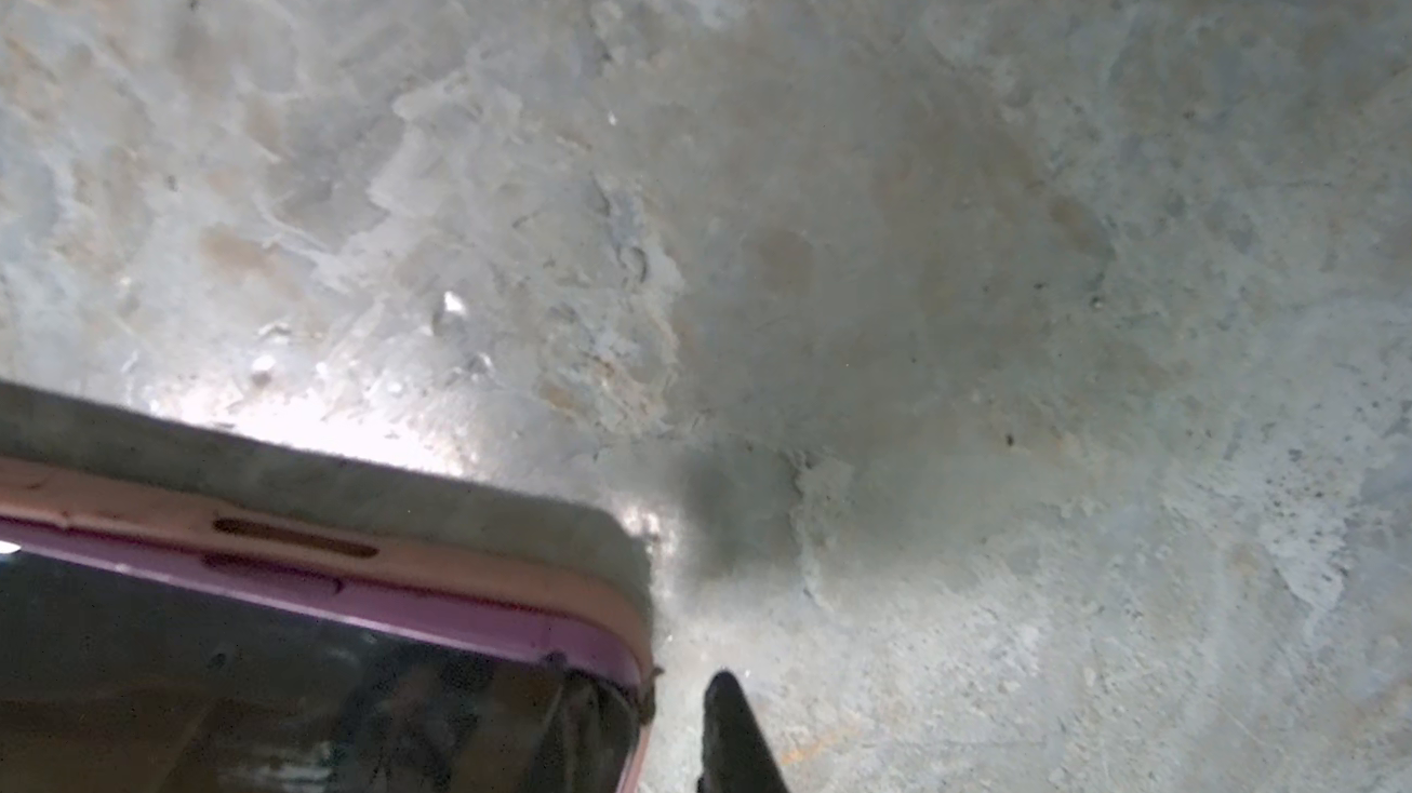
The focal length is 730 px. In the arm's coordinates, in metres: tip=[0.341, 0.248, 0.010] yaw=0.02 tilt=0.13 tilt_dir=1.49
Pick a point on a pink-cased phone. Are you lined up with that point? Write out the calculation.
Pink-cased phone: at (518, 612)
Spot straight below the gripper: (635, 644)
Error right in the image ~ -0.016 m
Error up in the image ~ 0.010 m
Image right, in the arm's axes = (cos(yaw), sin(yaw)) = (cos(0.02), sin(0.02)) = (1.000, 0.020)
Image up, in the arm's axes = (-sin(yaw), cos(yaw)) = (-0.020, 1.000)
Move = error right * image right + error up * image up = -0.016 * (1.000, 0.020) + 0.010 * (-0.020, 1.000) = (-0.016, 0.010) m
Goal = tip + move = (0.341, 0.248) + (-0.016, 0.010) = (0.325, 0.258) m
Length of the move = sqrt((-0.016)**2 + 0.010**2) = 0.019 m
Lined up (within 0.02 m)? 0.019 < 0.02, so yes
